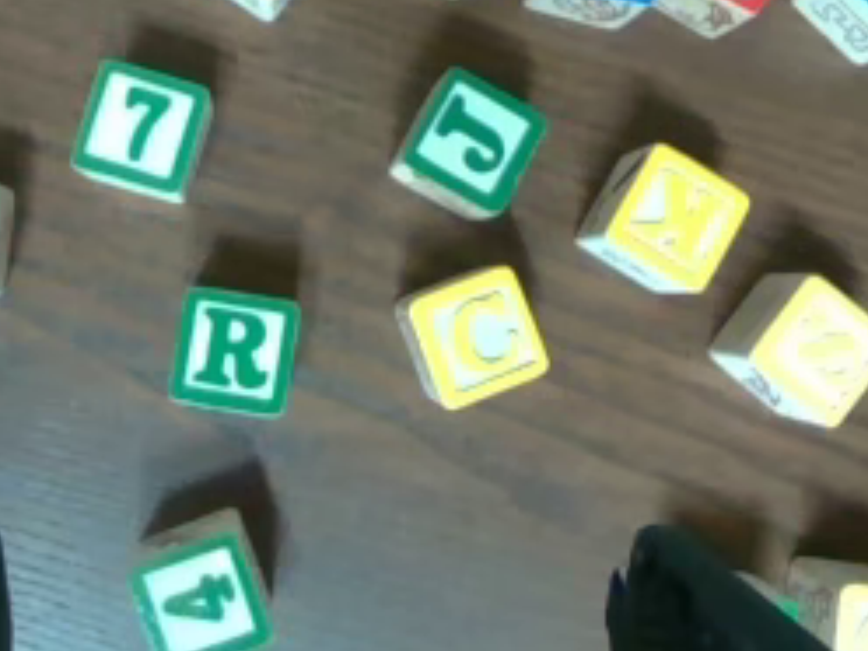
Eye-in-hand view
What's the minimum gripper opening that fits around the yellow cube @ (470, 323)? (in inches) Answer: Roughly 1.3 inches.
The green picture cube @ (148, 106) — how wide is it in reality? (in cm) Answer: Roughly 3.2 centimeters.
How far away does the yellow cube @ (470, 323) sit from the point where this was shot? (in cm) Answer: Roughly 29.5 centimeters.
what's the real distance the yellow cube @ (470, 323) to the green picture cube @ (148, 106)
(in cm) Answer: Roughly 10.0 centimeters.
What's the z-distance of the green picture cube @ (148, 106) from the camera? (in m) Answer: Roughly 0.295 meters.
